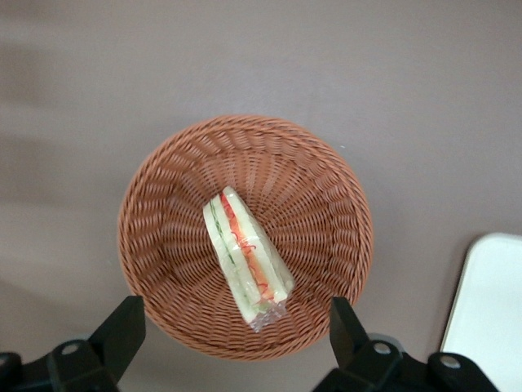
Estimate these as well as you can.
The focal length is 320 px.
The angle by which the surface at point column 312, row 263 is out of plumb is 88°.
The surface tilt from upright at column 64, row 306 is 90°.
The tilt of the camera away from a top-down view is 9°.
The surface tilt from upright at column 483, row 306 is 90°.
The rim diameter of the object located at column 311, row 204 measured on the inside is 27 cm.
